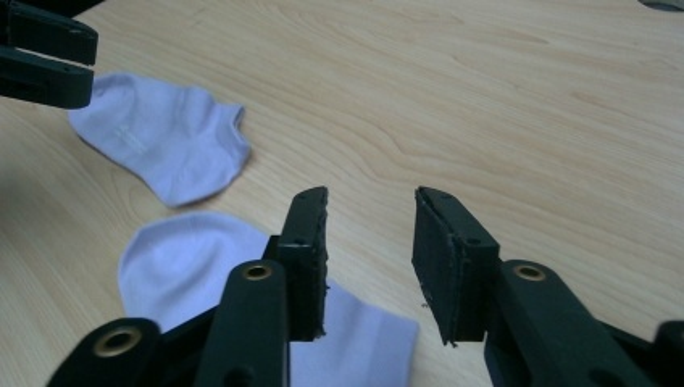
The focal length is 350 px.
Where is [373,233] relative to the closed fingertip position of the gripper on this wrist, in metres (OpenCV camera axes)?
(0.009, 0.016, 0.085)

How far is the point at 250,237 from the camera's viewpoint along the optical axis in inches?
7.93

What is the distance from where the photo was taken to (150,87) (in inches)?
11.51

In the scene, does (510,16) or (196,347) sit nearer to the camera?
(196,347)

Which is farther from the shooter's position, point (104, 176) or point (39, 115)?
point (39, 115)

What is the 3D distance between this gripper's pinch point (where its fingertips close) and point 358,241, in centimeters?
8.5

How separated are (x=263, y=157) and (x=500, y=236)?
15.7 centimetres

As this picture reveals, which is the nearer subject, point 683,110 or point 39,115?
point 683,110

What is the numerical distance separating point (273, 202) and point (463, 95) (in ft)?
0.510

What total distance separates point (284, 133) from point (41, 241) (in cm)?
17.3

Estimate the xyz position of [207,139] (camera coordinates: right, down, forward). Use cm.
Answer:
(-9.6, -3.8, 25.1)

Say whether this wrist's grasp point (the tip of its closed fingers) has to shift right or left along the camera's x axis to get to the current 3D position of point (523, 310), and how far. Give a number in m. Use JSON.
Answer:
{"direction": "right", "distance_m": 0.022}

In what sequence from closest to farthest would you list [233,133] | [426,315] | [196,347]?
[196,347]
[426,315]
[233,133]

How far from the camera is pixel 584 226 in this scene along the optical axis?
0.183 metres

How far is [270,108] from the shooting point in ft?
0.894

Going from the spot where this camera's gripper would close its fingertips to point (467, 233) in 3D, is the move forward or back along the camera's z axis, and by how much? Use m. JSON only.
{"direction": "back", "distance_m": 0.034}

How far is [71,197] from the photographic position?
24.5 centimetres

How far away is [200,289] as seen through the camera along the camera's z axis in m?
0.188

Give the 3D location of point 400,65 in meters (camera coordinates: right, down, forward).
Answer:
(0.048, -0.104, 0.284)

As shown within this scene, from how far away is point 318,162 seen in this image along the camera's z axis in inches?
9.22

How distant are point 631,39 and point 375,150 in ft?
0.725

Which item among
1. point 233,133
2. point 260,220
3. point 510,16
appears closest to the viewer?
point 260,220

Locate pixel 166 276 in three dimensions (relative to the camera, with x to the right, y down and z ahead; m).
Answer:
(-0.098, 0.047, 0.195)

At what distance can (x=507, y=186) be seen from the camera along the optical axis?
0.669 feet

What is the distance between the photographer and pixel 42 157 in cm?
27.5

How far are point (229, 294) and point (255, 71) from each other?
0.277 m
